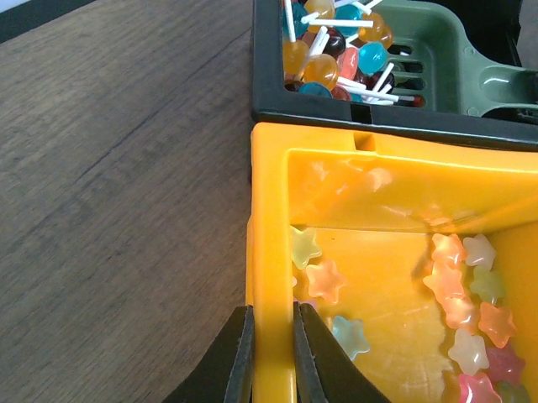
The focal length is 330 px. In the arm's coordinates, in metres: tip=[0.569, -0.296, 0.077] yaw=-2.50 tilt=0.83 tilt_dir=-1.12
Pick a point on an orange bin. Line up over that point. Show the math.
Orange bin: at (271, 218)
Going straight down, the gripper lands at: (274, 324)
Error right in the picture ≈ -0.004 m
Error up in the picture ≈ 0.027 m
Picture right, in the arm's axes = (cos(yaw), sin(yaw)) = (cos(-2.50), sin(-2.50)) = (-0.801, -0.598)
Picture up, in the arm's axes = (-sin(yaw), cos(yaw)) = (0.598, -0.801)
Move = error right * picture right + error up * picture up = -0.004 * (-0.801, -0.598) + 0.027 * (0.598, -0.801) = (0.019, -0.019) m
Target = tip + move = (0.569, -0.296) + (0.019, -0.019) = (0.588, -0.315) m
Distance to move = sqrt(0.019^2 + (-0.019)^2) = 0.027 m
Lined up before the move (within 0.02 m)? 0.027 >= 0.02, so no
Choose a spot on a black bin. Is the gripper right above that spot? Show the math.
Black bin: at (378, 120)
Going straight down, the gripper lands at: (274, 324)
Error right in the picture ≈ 0.031 m
Error up in the picture ≈ 0.062 m
Picture right, in the arm's axes = (cos(yaw), sin(yaw)) = (cos(-2.50), sin(-2.50)) = (-0.801, -0.598)
Picture up, in the arm's axes = (-sin(yaw), cos(yaw)) = (0.598, -0.801)
Move = error right * picture right + error up * picture up = 0.031 * (-0.801, -0.598) + 0.062 * (0.598, -0.801) = (0.012, -0.068) m
Target = tip + move = (0.569, -0.296) + (0.012, -0.068) = (0.581, -0.364) m
Distance to move = sqrt(0.012^2 + (-0.068)^2) = 0.069 m
Lined up (within 0.02 m)? 0.069 >= 0.02, so no
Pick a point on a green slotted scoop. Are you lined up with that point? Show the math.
Green slotted scoop: at (437, 63)
Going straight down, the gripper lands at: (274, 324)
Error right in the picture ≈ 0.094 m
Error up in the picture ≈ 0.132 m
Picture right, in the arm's axes = (cos(yaw), sin(yaw)) = (cos(-2.50), sin(-2.50)) = (-0.801, -0.598)
Picture up, in the arm's axes = (-sin(yaw), cos(yaw)) = (0.598, -0.801)
Move = error right * picture right + error up * picture up = 0.094 * (-0.801, -0.598) + 0.132 * (0.598, -0.801) = (0.004, -0.162) m
Target = tip + move = (0.569, -0.296) + (0.004, -0.162) = (0.573, -0.458) m
Distance to move = sqrt(0.004^2 + (-0.162)^2) = 0.162 m
Lined up (within 0.02 m)? 0.162 >= 0.02, so no
